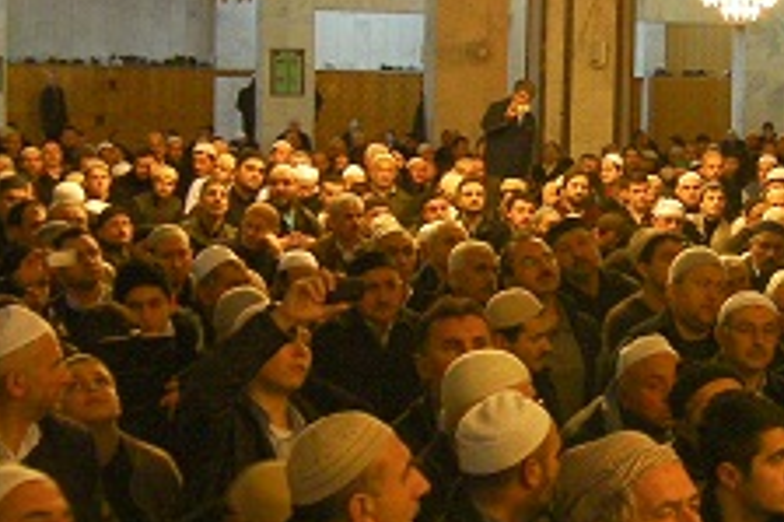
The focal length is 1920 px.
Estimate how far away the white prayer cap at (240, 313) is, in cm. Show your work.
Edge pixels: (213, 338), (268, 294)
True size ≈ 21.7 cm
Size in the image = √((268 − 213)² + (338 − 294)²) = 70 px
Distance = focal length × true size / size in the image = 1920 × 21.7 / 70 = 595.2 cm
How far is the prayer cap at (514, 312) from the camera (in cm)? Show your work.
Edge pixels: (484, 309), (543, 309)
True size ≈ 17.8 cm
Size in the image = 543 − 484 = 59 px
Distance = focal length × true size / size in the image = 1920 × 17.8 / 59 = 579.3 cm
